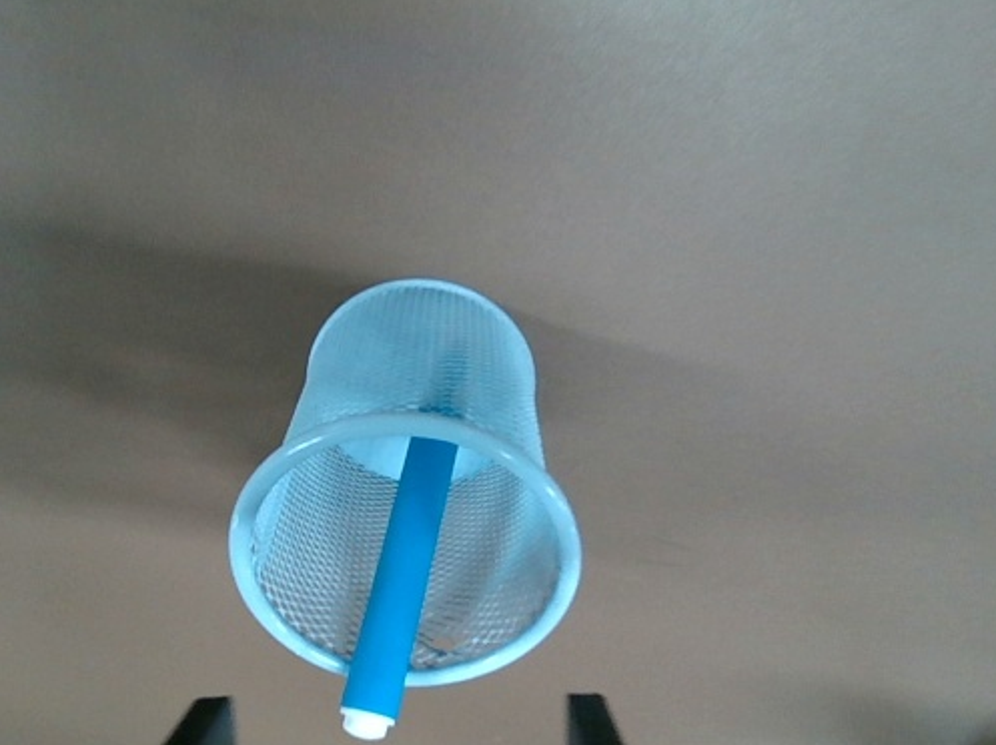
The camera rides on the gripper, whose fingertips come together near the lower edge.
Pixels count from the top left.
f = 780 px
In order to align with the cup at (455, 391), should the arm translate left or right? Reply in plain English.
Right, as far as I can tell.
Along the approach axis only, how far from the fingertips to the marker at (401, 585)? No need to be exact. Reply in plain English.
Something like 2 inches.
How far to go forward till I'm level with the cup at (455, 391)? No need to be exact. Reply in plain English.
The cup at (455, 391) is 2 inches ahead.
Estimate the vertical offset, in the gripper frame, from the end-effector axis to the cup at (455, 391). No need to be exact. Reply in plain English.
Move 3 inches up.
